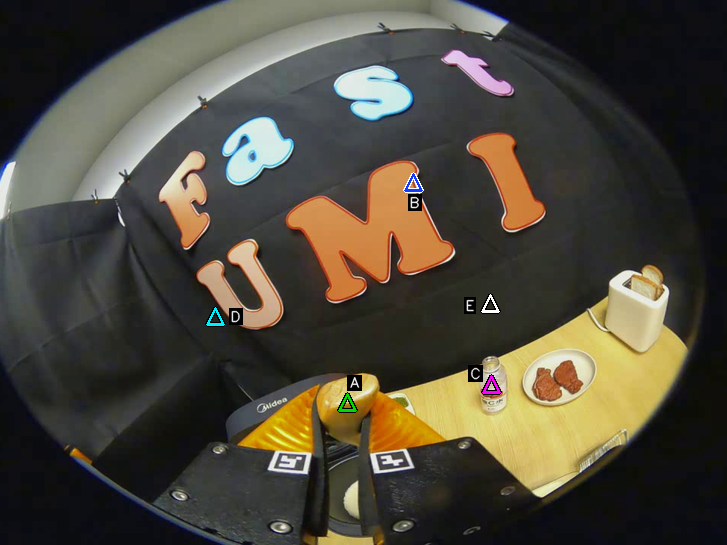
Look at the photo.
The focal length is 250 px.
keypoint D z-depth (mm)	779
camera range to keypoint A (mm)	98
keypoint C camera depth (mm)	383
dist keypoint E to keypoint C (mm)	289
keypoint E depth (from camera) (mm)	608
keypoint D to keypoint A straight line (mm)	885
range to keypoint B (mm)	543
